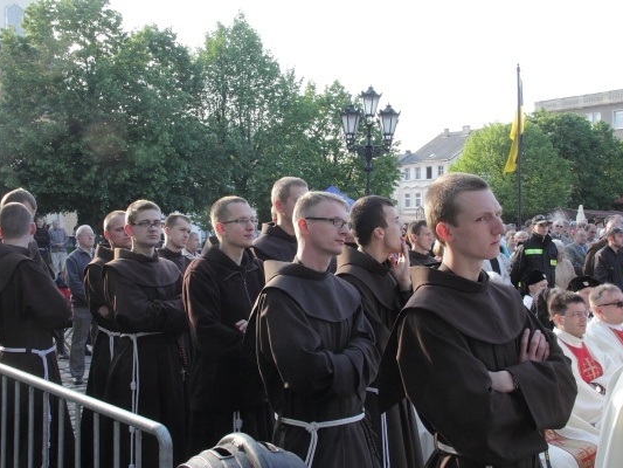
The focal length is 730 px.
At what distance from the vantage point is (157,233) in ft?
20.6

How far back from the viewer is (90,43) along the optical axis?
31602 mm

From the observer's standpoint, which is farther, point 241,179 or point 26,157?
point 241,179

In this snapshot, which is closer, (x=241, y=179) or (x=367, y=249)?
(x=367, y=249)

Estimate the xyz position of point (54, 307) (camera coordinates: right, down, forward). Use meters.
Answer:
(-2.06, 0.58, 5.85)

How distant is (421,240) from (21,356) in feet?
12.2

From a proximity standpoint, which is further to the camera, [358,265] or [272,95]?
[272,95]

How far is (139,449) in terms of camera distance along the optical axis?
2.94 m

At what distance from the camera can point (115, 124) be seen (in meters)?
30.9

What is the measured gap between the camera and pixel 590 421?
5.91 m

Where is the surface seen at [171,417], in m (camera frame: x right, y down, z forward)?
(-1.16, 1.51, 6.04)

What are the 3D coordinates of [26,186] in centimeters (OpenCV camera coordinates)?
(-1167, -194, 2994)

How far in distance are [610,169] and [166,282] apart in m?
62.5

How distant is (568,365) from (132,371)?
3.97 m

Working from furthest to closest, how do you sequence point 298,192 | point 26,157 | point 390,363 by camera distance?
point 26,157 → point 298,192 → point 390,363

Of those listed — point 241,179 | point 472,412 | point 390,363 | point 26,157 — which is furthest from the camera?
point 241,179

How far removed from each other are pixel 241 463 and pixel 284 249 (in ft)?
13.0

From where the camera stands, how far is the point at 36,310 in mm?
5827

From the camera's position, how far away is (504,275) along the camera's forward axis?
12.3 metres

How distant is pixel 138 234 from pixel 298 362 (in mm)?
2959

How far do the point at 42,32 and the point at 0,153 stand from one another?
5.51 m

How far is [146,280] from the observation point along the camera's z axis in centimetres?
611

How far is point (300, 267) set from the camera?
4.09 meters
